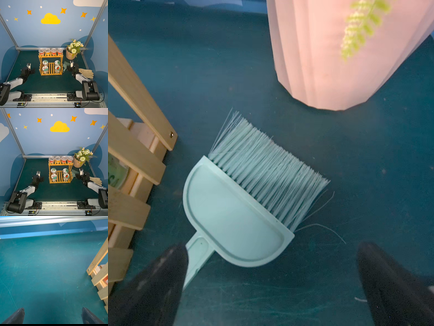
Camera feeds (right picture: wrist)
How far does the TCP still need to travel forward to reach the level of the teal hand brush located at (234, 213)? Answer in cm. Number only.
7.3
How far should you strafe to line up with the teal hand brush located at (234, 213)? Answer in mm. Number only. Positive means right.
-36
